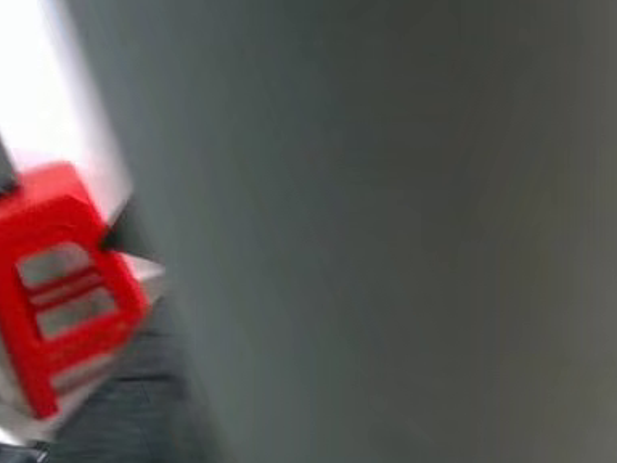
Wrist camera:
What's the z-distance of the point at column 587, row 405 from the camera in millimeters?
=> 50mm
Please give distance of the point at column 219, row 124 from the point at column 584, row 137. Report lengths in millimeters.
=> 24mm
What's the range from the camera to the point at column 198, row 145 in millimeters?
=> 47mm
How far is the point at column 447, row 360 from where the picture was taken in millimeters?
=> 49mm
Has the point at column 193, row 177 got more than 37mm of space between it and the camera? (yes/no)
=> Yes
Find the distance between the point at column 219, row 124 and the camera. Report lengths in millimeters.
=> 45mm
what is distance of the point at column 584, row 137 to the camera
Report lengths in millimeters.
=> 40mm
Give the depth of the point at column 167, row 45 relative to the camera. Report lengths in millimeters.
=> 44mm
